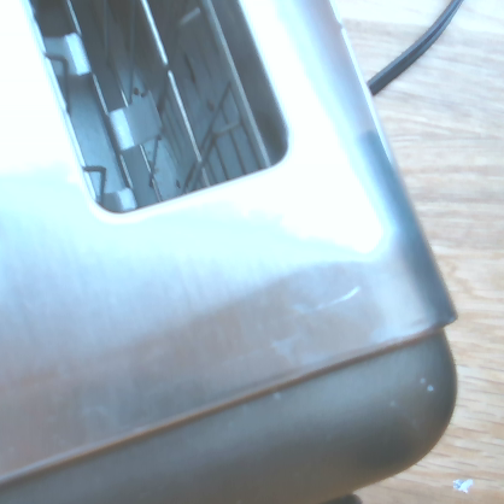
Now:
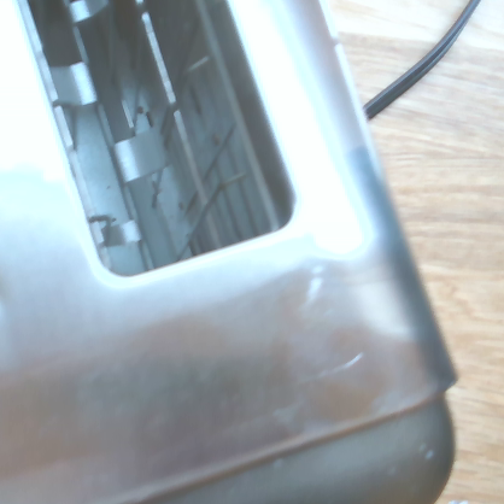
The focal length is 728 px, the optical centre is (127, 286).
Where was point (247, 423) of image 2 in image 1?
[245, 355]
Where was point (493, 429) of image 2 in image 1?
[496, 409]
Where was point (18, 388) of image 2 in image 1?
[14, 322]
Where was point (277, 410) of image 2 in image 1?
[275, 342]
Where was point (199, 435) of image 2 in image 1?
[197, 368]
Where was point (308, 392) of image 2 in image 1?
[305, 324]
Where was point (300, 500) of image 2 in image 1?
[300, 434]
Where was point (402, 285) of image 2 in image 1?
[398, 219]
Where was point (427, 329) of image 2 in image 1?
[424, 263]
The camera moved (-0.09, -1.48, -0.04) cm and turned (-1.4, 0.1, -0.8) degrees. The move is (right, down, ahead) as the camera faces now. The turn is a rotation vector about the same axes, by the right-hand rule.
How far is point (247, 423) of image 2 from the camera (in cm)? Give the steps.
In image 1: (245, 355)
Lens distortion: small
Corrected for the turn = (245, 355) rotated by (1.4, -0.1, 0.8) degrees = (243, 339)
Parallax in y = 339 - 423 = -84 px
Pixels from centre = 339 - 286 = 53 px
Depth = (focal length × move down - pixels from centre × move ahead) / parallax = (728 × (-1.48) - 53 × (-0.04)) / (-84) = (-1077.44 - (-2.12)) / (-84) = -1075.32 / (-84) = 12.8 cm
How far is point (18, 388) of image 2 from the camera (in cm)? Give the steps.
In image 1: (14, 322)
Lens distortion: small
Corrected for the turn = (14, 322) rotated by (1.4, -0.1, 0.8) degrees = (12, 303)
Parallax in y = 303 - 388 = -85 px
Pixels from centre = 303 - 286 = 17 px
Depth = (focal length × move down - pixels from centre × move ahead) / parallax = (728 × (-1.48) - 17 × (-0.04)) / (-85) = (-1077.44 - (-0.68)) / (-85) = -1076.76 / (-85) = 12.7 cm
